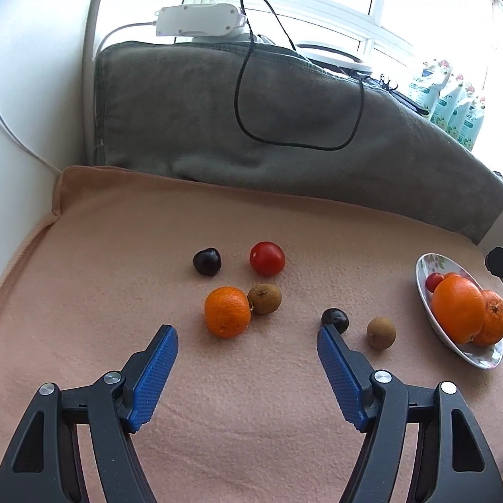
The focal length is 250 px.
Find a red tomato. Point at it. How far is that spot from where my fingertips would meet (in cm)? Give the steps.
Where the fingertips would meet: at (247, 328), depth ~ 13.1 cm
Red tomato: at (267, 255), depth ~ 21.8 cm
Forward = object depth - fingertip depth = 21.8 - 13.1 = 8.7 cm
Right of the fingertips ~ 1.7 cm
Down from the fingertips ~ -4.2 cm
Total distance = sqrt(forward**2 + right**2 + down**2) = sqrt(8.7**2 + 1.7**2 + (-4.2)**2) = 9.8 cm
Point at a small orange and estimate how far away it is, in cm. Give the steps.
Pixel: (227, 307)
Edges: (227, 286), (227, 337)
Span in the image = 337 - 286 = 51 px
Physical span ~ 3.6 cm
Depth = focal length * physical span / span in the image = 250 * 3.6 / 51 = 17.6 cm
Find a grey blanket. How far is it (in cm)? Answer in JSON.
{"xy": [165, 113], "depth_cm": 24.9}
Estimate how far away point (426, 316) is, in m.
0.226
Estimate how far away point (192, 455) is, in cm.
10.9
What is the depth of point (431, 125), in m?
0.252
